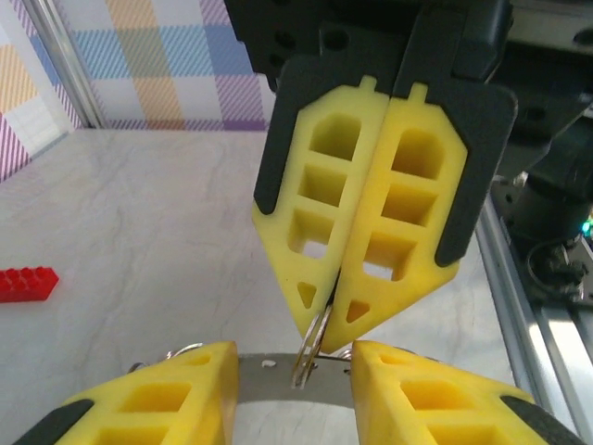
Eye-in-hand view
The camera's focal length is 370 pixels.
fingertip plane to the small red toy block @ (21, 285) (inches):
10
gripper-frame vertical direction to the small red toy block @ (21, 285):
down
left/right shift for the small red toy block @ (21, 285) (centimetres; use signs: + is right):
-28
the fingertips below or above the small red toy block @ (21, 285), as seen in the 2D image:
below
